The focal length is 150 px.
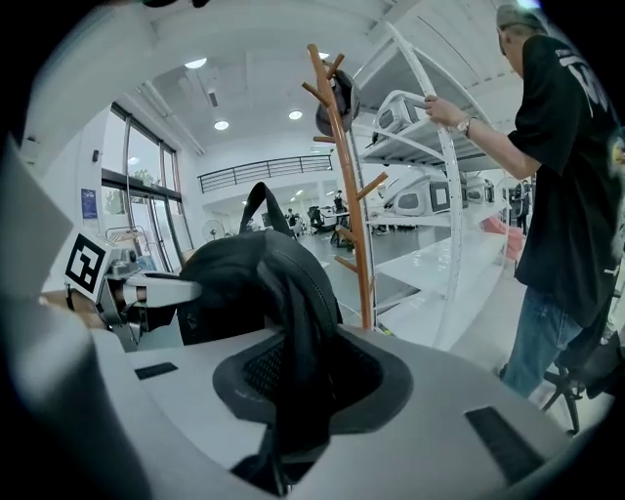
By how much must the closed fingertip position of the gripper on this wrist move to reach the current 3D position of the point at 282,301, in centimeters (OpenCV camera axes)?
(-1.3, -2.2, -1.9)

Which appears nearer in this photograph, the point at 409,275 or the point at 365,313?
the point at 365,313

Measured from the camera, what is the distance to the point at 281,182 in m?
5.51

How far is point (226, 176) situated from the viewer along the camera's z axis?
5068 mm

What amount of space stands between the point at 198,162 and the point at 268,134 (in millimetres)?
3127

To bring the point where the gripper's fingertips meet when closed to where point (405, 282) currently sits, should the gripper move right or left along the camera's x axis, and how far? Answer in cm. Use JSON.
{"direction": "right", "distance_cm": 53.5}

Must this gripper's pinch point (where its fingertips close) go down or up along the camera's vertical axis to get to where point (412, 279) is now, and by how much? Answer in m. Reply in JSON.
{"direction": "down", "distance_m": 0.115}

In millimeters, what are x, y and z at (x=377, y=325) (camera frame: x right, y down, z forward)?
(533, 633, 1118)

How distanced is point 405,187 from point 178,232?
18.951 ft

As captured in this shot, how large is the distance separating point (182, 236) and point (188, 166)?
9.331ft

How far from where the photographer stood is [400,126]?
1.617 ft

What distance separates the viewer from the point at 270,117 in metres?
4.07

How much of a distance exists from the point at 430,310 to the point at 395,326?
0.38 metres

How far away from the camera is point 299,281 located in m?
0.09

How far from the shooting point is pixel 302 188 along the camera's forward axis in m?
5.75

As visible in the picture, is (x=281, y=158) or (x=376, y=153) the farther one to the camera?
(x=281, y=158)

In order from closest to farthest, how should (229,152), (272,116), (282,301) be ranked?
(282,301) → (272,116) → (229,152)

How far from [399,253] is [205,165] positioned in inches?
290.14

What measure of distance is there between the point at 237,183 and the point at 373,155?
5.97 m

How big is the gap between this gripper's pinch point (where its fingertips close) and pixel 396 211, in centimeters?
80.5

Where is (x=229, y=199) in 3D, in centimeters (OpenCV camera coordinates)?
(-342.6, -209.1, 529.3)

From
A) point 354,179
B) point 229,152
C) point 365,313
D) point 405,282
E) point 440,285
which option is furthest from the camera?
point 229,152

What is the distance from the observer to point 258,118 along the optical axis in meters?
3.97

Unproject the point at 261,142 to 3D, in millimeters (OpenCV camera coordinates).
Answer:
(-2149, -4399, 4926)

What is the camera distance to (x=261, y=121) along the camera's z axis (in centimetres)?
417.4

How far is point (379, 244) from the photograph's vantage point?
122.05 inches

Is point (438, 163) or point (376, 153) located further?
point (438, 163)
